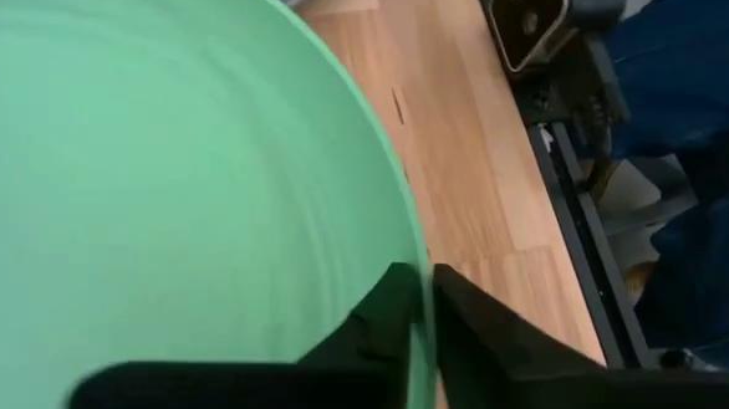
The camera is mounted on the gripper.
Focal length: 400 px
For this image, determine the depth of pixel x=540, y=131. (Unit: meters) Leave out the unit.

0.188

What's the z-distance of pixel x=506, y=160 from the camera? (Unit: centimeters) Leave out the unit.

18.5

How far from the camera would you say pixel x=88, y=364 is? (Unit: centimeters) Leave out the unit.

12.9

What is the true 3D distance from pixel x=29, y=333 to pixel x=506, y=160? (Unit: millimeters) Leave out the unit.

193

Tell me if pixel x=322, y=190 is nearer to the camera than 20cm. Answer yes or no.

yes

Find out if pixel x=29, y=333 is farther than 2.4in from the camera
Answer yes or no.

yes

